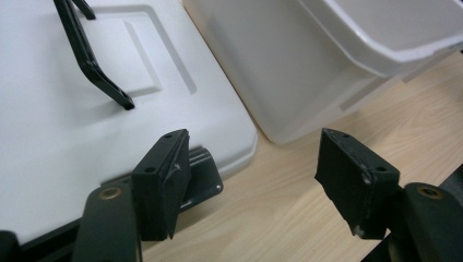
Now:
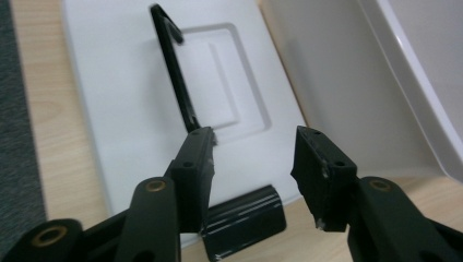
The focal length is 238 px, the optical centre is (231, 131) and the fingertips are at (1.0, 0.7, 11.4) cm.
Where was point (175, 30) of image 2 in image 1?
[82, 1]
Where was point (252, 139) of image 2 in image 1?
[176, 103]
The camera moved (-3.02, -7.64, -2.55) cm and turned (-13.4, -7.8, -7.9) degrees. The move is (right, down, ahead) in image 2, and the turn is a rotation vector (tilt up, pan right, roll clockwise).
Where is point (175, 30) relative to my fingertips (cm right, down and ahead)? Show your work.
In image 1: (82, 1)
Lens distortion: small
With the camera's turn undone = (82, 1) rotated by (13.4, 7.8, 7.9) degrees = (126, -90)
Parallax in y = -90 - 30 = -120 px
Pixels from centre = -90 - 131 = -221 px
Depth = (focal length * move down - pixels from centre * move ahead) / parallax = (238 * (-7.64) - (-221) * (-2.55)) / (-120) = (-1818.32 - 563.55) / (-120) = -2381.87 / (-120) = 19.8 cm
Right of the camera = (x - centre x) * depth / focal length = (175 - 231) * 19.8 / 238 = -4.7 cm
Down from the camera = (y - centre y) * depth / focal length = (30 - 131) * 19.8 / 238 = -8.4 cm
Offset = (right, down, depth) - fingertips = (-4.7, -8.4, 19.8) - (1.0, 0.7, 11.4) = (-5.7, -9.1, 8.4) cm
Between the fingers? no
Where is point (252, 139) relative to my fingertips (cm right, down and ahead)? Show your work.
In image 1: (176, 103)
Lens distortion: small
With the camera's turn undone = (176, 103) rotated by (13.4, 7.8, 7.9) degrees = (216, 40)
Parallax in y = 40 - 139 = -99 px
Pixels from centre = 40 - 131 = -91 px
Depth = (focal length * move down - pixels from centre * move ahead) / parallax = (238 * (-7.64) - (-91) * (-2.55)) / (-99) = (-1818.32 - 232.05) / (-99) = -2050.37 / (-99) = 20.7 cm
Right of the camera = (x - centre x) * depth / focal length = (252 - 231) * 20.7 / 238 = 1.8 cm
Down from the camera = (y - centre y) * depth / focal length = (139 - 131) * 20.7 / 238 = 0.7 cm
Offset = (right, down, depth) - fingertips = (1.8, 0.7, 20.7) - (1.0, 0.7, 11.4) = (0.8, 0.0, 9.3) cm
Between the fingers? no
